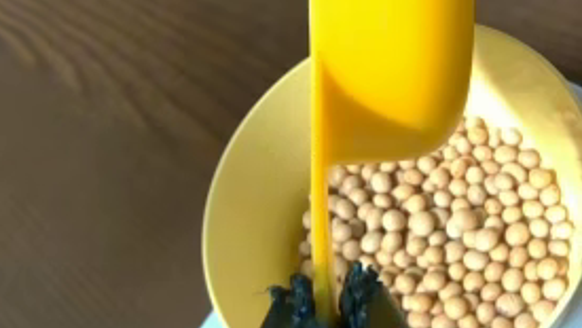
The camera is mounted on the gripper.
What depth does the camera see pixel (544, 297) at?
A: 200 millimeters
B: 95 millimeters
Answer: A
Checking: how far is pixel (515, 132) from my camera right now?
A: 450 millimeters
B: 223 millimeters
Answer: B
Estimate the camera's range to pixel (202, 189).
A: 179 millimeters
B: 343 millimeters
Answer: B
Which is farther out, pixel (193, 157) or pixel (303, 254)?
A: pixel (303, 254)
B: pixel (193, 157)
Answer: B
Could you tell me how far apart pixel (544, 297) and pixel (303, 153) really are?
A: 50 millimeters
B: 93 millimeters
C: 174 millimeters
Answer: B
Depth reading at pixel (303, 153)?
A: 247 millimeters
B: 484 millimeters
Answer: A
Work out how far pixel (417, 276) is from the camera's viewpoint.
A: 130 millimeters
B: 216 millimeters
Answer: B
